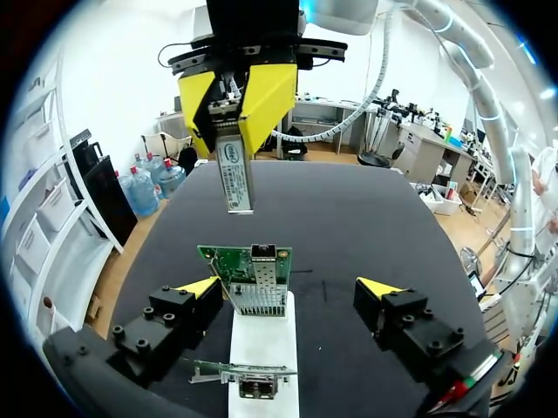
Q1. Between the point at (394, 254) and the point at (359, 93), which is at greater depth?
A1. point at (359, 93)

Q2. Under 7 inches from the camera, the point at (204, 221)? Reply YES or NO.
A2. NO

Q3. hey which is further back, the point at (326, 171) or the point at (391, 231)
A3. point at (326, 171)

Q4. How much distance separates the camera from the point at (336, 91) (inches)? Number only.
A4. 86

